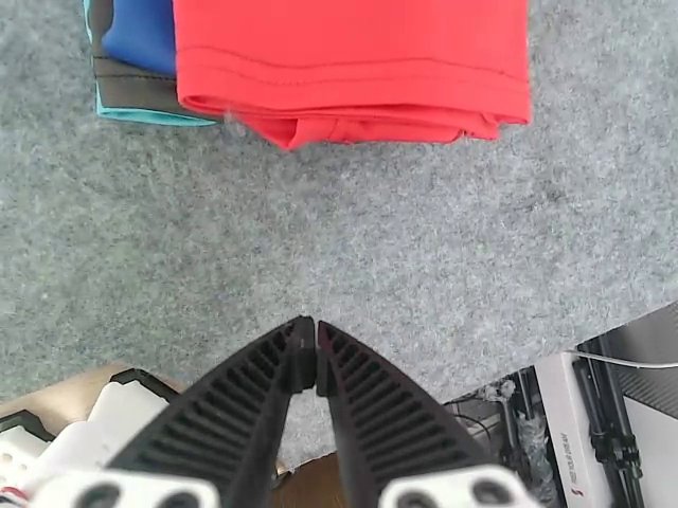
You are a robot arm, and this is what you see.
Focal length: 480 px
**Depth order question: does the surface at (552, 377) come after the red shirt seen at (349, 64) going away from the camera? Yes or no?**
Yes.

**How far back is the surface at (249, 186) relative to the surface at (239, 54), as seen by the camera? Reply in plain English.**
Subtracting the depth of the surface at (239, 54) from that of the surface at (249, 186) gives 8.6 centimeters.

**How much distance separates the camera from the surface at (171, 205)? Reply in plain English.**
Measured from the camera, the surface at (171, 205) is 23.6 centimeters away.

